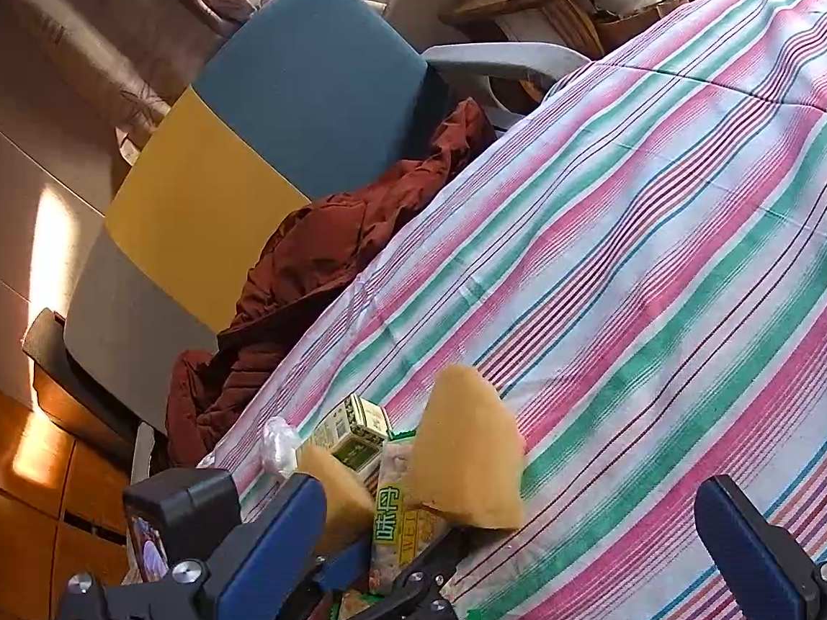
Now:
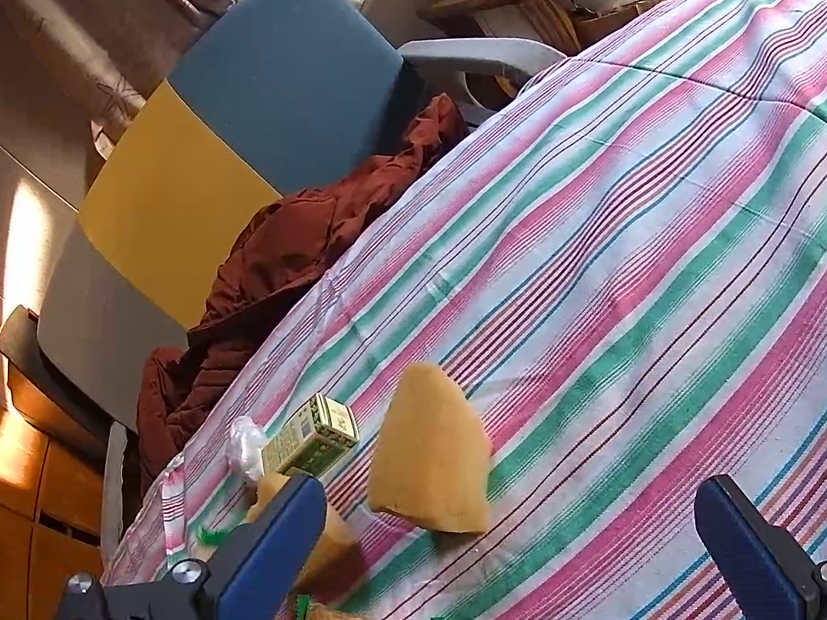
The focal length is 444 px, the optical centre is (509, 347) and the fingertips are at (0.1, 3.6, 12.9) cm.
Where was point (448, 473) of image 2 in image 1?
[483, 471]
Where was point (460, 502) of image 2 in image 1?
[495, 499]
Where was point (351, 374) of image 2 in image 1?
[385, 376]
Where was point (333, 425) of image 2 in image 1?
[368, 425]
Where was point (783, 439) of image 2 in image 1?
[807, 437]
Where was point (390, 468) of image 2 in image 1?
[426, 467]
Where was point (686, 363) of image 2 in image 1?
[714, 364]
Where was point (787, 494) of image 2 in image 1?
[811, 490]
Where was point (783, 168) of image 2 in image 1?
[806, 171]
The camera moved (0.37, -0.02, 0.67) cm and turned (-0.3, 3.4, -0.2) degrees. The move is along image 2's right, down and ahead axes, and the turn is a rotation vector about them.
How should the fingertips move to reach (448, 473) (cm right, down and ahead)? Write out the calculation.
Match in image 1: (483, 471)
Lens distortion: too large to triangulate
Estimated depth ≈ 17.3 cm
Right of the camera ≈ -2.5 cm
Down from the camera ≈ 5.1 cm
From the fingertips = (right, down, depth) - fingertips = (-2.5, 5.1, 17.3) - (0.1, 3.6, 12.9) = (-2.6, 1.5, 4.4) cm
Would the fingertips close on that exact spot? no
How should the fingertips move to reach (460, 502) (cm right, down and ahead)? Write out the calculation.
Match in image 1: (495, 499)
Lens distortion: small
Without the rotation = (495, 499) rotated by (0.3, -3.4, 0.2) degrees = (468, 497)
Shift in x = 468 - 460 = 8 px, too small to triangulate
Estimated depth ≈ 17.9 cm
Right of the camera ≈ -2.1 cm
Down from the camera ≈ 6.6 cm
From the fingertips = (right, down, depth) - fingertips = (-2.1, 6.6, 17.9) - (0.1, 3.6, 12.9) = (-2.2, 3.0, 5.0) cm
Would the fingertips close on that exact spot? no
